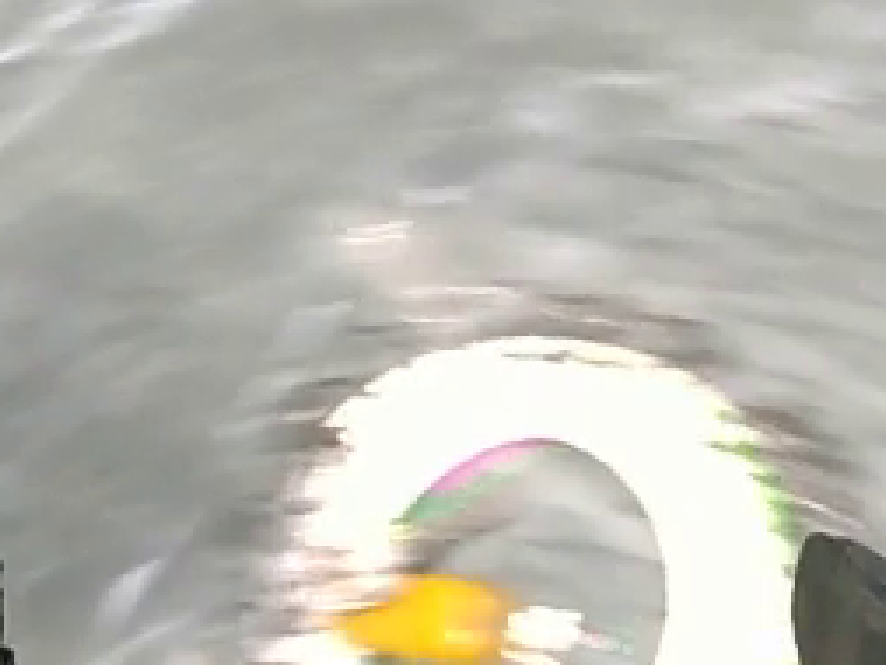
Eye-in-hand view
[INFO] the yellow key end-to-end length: 4.0 cm.
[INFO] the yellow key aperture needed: 2.2 cm.
